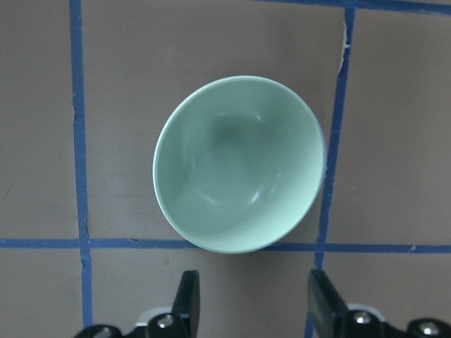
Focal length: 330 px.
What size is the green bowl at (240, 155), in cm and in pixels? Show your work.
Real span ≈ 13.8 cm
Opposite edges: (188, 239), (288, 88)
Span in pixels = √((288 - 188)² + (239 - 88)²) = 181 px
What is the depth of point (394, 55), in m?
0.306
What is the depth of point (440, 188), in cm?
33.6
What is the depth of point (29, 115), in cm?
30.0
